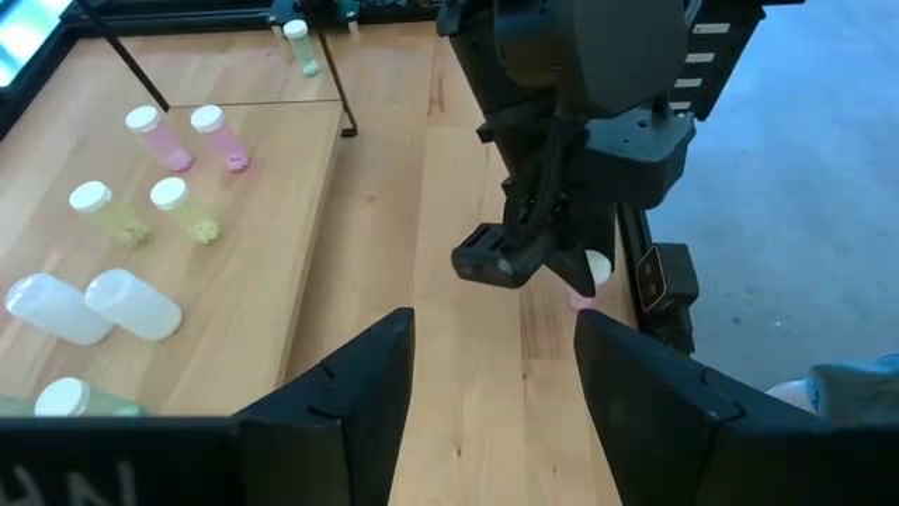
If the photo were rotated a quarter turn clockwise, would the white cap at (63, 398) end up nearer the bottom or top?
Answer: top
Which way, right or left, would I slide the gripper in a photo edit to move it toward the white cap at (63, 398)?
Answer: left
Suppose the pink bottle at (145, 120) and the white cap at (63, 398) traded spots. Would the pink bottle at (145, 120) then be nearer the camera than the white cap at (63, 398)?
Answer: yes
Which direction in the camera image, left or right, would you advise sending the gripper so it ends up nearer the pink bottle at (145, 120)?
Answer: left
